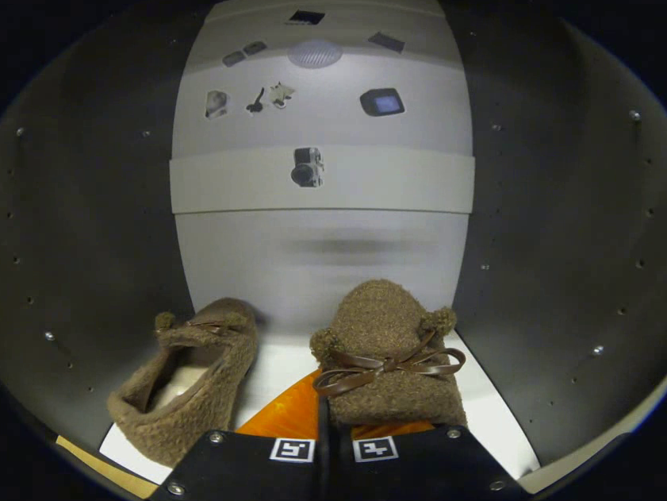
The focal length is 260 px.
Prompt: Work out how far the surface at (530, 156) is from the camera's viewpoint.
[a] 32 mm
[b] 145 mm
[c] 87 mm
[d] 53 mm
Response: b

Prompt: I want to know how far the surface at (530, 156) is from the surface at (357, 82).
[a] 189 mm
[b] 92 mm
Response: a

Prompt: Compared with the surface at (357, 82), is the surface at (159, 397) closer to the camera?
[a] No
[b] Yes
Response: b

Prompt: Estimate how far from the lens the surface at (162, 336) is.
[a] 163 mm
[b] 492 mm
[c] 283 mm
Response: a

Prompt: Tell me the distance from the viewpoint to the surface at (392, 267).
[a] 798 mm
[b] 561 mm
[c] 277 mm
[d] 395 mm
Response: c

Prompt: For the surface at (527, 284) and the surface at (450, 233), which is farther from the camera?
[a] the surface at (527, 284)
[b] the surface at (450, 233)
Response: b

Prompt: Based on this photo, what's the distance between the surface at (159, 397) and the surface at (162, 336)?
[a] 60 mm
[b] 32 mm
Response: a

Prompt: Between the surface at (527, 284) and the surface at (450, 233), what's the distance?
[a] 27 mm
[b] 73 mm
[c] 119 mm
[d] 45 mm
Response: c

